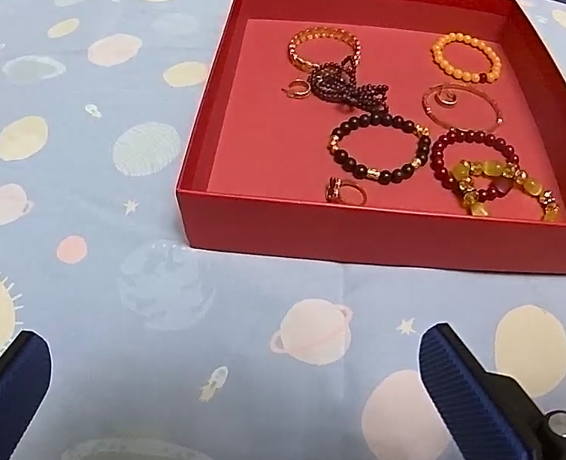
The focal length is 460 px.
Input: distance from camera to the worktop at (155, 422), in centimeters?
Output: 20.1
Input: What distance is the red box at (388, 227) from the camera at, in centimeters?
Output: 21.4
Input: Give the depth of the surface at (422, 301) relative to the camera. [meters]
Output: 0.236
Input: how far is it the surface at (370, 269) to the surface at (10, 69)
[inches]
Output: 13.8
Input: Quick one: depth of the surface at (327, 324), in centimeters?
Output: 22.9
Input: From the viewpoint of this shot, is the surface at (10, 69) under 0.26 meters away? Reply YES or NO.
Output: NO
